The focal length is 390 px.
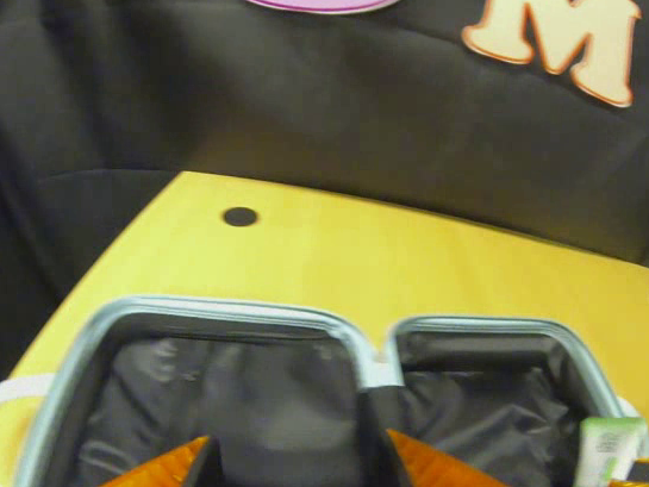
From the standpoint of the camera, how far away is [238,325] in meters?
0.269

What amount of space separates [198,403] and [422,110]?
19.51 inches

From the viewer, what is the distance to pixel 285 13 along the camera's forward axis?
0.420m

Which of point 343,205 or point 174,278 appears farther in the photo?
point 343,205

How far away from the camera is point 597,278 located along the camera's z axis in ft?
1.836

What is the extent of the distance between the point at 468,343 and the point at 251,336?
186 mm

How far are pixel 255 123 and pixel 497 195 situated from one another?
0.404 m

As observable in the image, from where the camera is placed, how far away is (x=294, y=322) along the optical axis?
0.897ft

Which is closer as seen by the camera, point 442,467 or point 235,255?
point 442,467

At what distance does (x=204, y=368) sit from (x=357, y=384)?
0.112 metres

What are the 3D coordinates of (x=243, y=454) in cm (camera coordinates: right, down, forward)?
(-5.0, 15.0, 20.2)

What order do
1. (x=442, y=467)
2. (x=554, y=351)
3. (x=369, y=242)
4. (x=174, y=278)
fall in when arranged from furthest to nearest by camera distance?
(x=369, y=242) > (x=174, y=278) > (x=554, y=351) > (x=442, y=467)

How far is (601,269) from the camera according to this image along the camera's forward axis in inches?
23.31

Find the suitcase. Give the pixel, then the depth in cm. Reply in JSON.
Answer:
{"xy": [255, 466], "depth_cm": 19.7}

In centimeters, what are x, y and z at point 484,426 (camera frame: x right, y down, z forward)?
(14.0, 17.2, 26.8)

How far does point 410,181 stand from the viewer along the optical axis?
0.584m

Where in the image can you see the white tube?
[606, 455]

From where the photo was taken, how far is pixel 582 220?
598 mm

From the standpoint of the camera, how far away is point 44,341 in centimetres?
27.5
